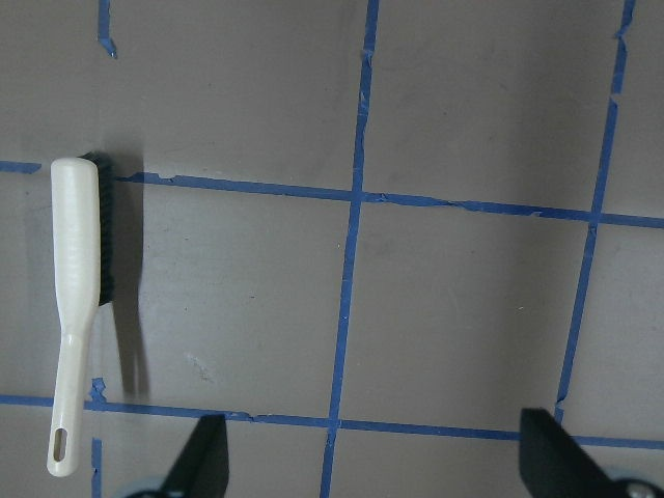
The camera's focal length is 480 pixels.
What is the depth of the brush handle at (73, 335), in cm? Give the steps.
True size ≈ 27.1 cm
Endpoints: (72, 472), (76, 158)
Size in pixels = sqrt((76 - 72)^2 + (472 - 158)^2) = 314 px
Distance from the camera = focal length * true size / size in pixels = 480 * 27.1 / 314 = 41.4 cm
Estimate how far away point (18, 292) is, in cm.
47.8
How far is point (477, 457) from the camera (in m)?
0.518
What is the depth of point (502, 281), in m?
0.487
